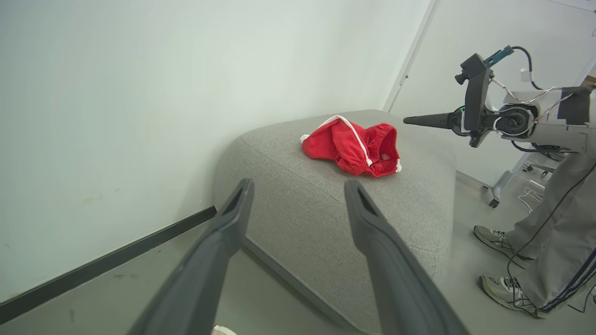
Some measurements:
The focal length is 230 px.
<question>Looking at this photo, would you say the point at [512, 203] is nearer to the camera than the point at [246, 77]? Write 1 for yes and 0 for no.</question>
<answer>0</answer>
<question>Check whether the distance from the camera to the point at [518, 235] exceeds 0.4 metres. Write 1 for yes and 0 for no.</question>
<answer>1</answer>
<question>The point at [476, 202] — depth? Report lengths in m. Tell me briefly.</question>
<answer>The point at [476, 202] lies at roughly 1.509 metres from the camera.</answer>
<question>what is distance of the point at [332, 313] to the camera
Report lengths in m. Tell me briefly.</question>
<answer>The point at [332, 313] is at a depth of 0.503 metres.</answer>
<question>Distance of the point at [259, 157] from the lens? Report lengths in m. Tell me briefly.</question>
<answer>The distance from the camera to the point at [259, 157] is 0.516 metres.</answer>
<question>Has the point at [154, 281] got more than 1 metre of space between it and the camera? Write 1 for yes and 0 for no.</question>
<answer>0</answer>
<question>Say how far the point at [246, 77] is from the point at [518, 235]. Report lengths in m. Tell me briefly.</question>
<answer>The Euclidean distance from the point at [246, 77] to the point at [518, 235] measures 1.337 metres.</answer>
